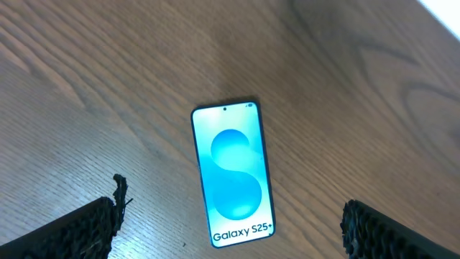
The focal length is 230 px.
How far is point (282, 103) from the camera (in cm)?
27.4
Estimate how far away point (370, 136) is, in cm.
29.5
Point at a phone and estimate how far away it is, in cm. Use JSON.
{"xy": [226, 123], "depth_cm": 25.6}
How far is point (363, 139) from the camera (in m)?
0.294
